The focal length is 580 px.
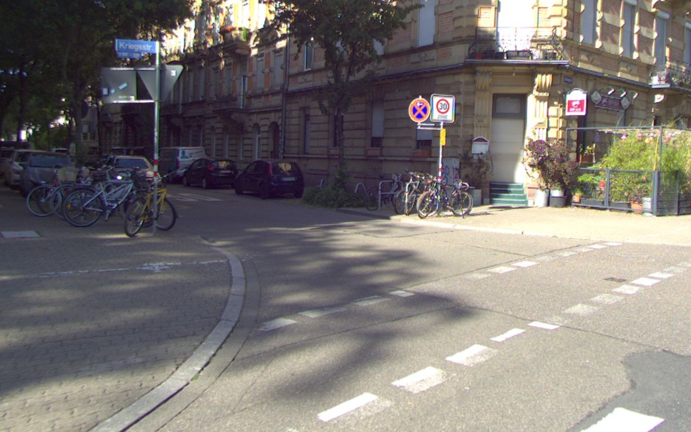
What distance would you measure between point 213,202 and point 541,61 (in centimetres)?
1138

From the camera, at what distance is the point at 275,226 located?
12.9 m

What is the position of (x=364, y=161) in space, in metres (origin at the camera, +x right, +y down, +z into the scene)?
(0.76, -2.15, 23.60)

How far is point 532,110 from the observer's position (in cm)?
1862

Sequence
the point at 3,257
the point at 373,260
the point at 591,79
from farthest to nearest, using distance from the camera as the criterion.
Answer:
1. the point at 591,79
2. the point at 373,260
3. the point at 3,257

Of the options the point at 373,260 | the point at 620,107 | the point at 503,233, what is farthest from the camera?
the point at 620,107

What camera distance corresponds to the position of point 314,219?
14656 millimetres

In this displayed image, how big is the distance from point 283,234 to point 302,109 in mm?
17328

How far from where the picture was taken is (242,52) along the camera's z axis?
106 ft

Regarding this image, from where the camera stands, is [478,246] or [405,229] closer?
[478,246]

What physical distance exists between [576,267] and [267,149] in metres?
23.9

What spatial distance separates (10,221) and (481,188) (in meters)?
13.0

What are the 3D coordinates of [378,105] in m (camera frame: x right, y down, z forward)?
(1.34, -4.29, 23.19)

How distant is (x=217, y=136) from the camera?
119 ft

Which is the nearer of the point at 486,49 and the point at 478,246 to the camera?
the point at 478,246

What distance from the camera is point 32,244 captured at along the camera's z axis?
27.4 ft

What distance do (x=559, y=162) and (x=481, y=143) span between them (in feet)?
8.15

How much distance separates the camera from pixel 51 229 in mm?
9945

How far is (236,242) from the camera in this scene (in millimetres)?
10175

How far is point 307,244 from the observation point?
33.2ft

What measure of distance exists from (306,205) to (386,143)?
4.99m

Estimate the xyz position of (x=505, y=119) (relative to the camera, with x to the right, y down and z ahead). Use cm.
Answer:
(542, -313, 1941)

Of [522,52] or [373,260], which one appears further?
[522,52]
